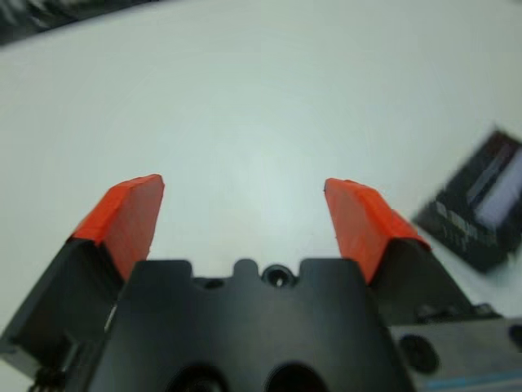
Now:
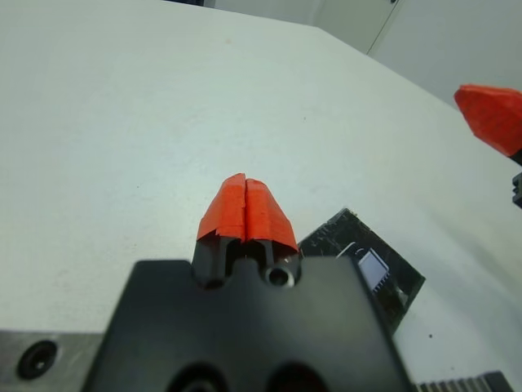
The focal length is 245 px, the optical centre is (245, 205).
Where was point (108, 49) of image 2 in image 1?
[258, 55]
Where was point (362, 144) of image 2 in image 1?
[485, 76]
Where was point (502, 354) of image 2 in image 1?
out of view
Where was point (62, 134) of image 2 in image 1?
[276, 121]
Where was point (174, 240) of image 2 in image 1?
[374, 171]
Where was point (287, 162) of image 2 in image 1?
[425, 107]
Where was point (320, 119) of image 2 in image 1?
[438, 62]
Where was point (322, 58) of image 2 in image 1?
out of view
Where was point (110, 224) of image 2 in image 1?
[334, 167]
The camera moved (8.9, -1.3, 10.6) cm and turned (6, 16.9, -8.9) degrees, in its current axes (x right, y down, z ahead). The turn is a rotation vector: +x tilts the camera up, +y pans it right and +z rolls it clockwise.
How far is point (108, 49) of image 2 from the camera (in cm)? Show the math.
In image 1: (258, 55)
Lens distortion: small
With the camera's turn undone = (258, 55) rotated by (-6, -16.9, 8.9) degrees = (207, 85)
Disparity in x = 207 - 108 = 99 px
Pixels from centre = 207 - 245 = -38 px
Depth = (focal length * move right - pixels from centre * move ahead) / disparity = (245 * 8.9 - (-38) * 10.6) / 99 = (2180.5 - (-402.8)) / 99 = 2583.3 / 99 = 26.1 cm
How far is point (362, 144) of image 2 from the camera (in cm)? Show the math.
In image 1: (485, 76)
Lens distortion: too large to triangulate
Depth by eye: about 32.4 cm
